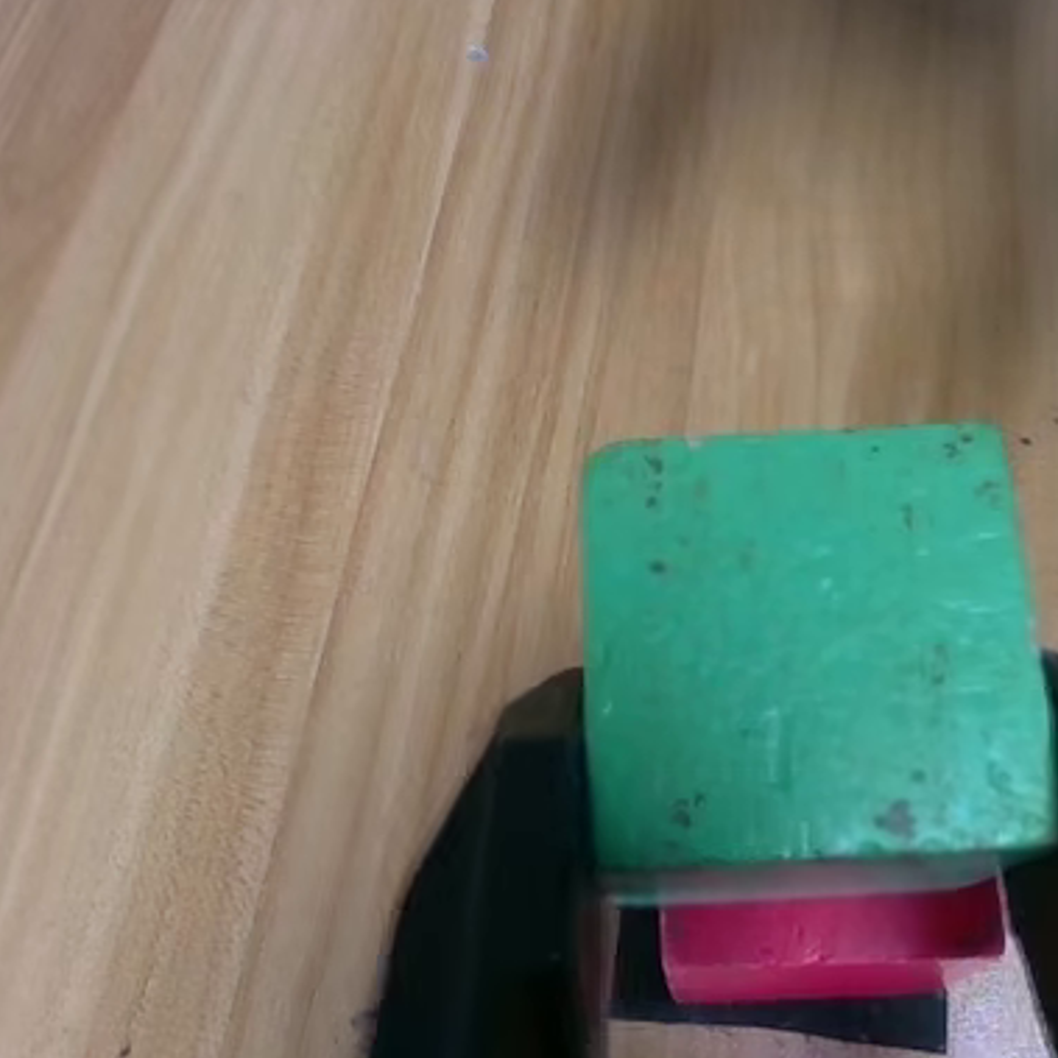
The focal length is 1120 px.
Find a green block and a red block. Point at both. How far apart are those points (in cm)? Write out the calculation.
Green block: pixel (816, 699), depth ~ 10.4 cm
Red block: pixel (889, 942), depth ~ 12.4 cm
Gap across the image ~ 3.0 cm
Depth gap = 12.4 - 10.4 = 2.0 cm
Distance = sqrt(gap across the image**2 + depth gap**2) = sqrt(3.0**2 + 2.0**2) = 3.6 cm
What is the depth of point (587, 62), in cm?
24.5
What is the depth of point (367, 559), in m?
0.202
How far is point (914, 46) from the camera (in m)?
0.242
